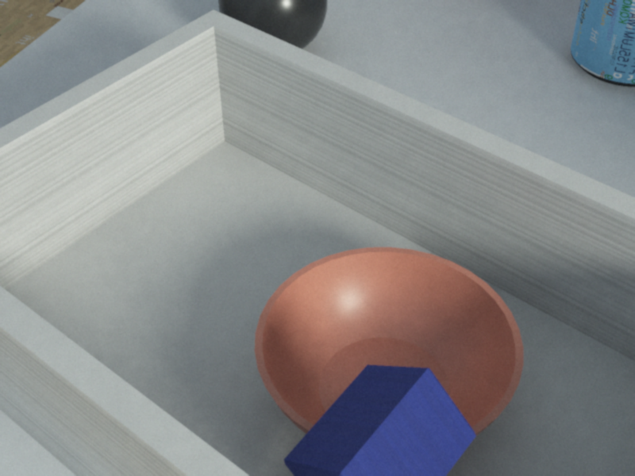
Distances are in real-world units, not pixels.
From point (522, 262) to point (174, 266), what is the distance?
0.532ft

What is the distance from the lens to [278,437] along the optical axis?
36.2cm

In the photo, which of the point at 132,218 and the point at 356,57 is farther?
the point at 356,57

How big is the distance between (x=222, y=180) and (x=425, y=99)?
0.453 feet

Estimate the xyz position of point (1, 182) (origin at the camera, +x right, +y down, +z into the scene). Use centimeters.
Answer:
(-13.6, -2.4, 39.1)

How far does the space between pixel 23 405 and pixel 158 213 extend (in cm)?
14.0

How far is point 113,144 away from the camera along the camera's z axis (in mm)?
435

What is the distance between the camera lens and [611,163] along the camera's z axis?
1.613 ft

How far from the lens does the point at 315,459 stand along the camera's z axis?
0.28 m

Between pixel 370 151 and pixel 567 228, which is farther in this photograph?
pixel 370 151

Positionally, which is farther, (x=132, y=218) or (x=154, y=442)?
(x=132, y=218)

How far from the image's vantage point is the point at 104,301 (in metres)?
0.42

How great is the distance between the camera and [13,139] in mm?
387

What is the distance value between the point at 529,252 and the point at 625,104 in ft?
0.60

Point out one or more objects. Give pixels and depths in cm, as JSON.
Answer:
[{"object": "block", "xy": [385, 428], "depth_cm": 27.6}]

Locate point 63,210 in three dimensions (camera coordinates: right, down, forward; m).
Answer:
(-0.120, -0.013, 0.429)

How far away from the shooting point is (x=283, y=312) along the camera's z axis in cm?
37.4

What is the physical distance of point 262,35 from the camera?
447 millimetres
